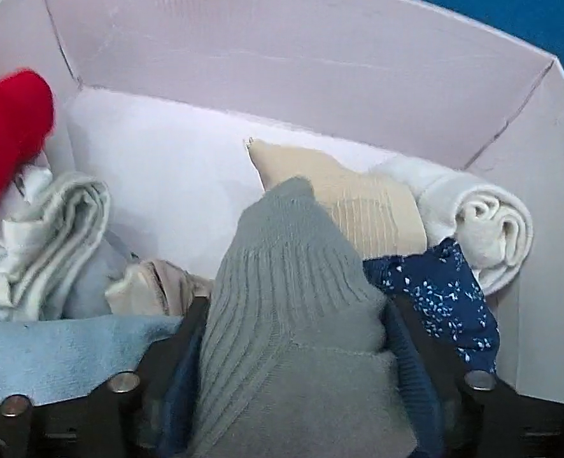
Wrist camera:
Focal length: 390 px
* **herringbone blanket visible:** no
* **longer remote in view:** no
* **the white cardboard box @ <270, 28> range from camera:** 18.9cm
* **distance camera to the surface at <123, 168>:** 23.8cm
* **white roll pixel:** <480, 219>
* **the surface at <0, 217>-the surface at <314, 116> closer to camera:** the surface at <0, 217>
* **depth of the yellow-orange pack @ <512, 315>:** not in view
